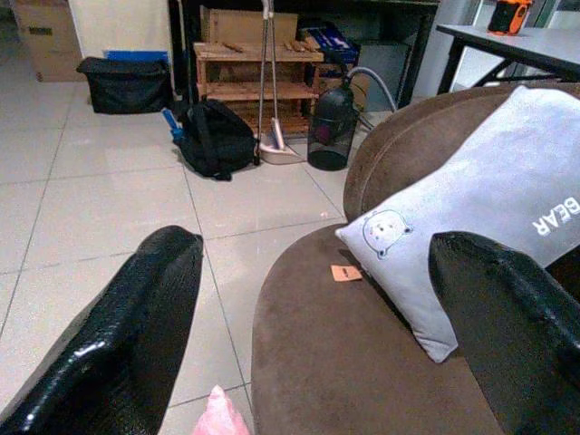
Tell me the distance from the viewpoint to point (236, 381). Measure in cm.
approximately 88.3cm
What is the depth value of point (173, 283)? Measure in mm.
approximately 77mm
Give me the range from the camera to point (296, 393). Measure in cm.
approximately 49.1cm
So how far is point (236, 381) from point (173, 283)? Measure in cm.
approximately 90.1cm
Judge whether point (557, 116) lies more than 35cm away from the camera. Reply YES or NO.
YES
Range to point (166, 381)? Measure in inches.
approximately 2.9in
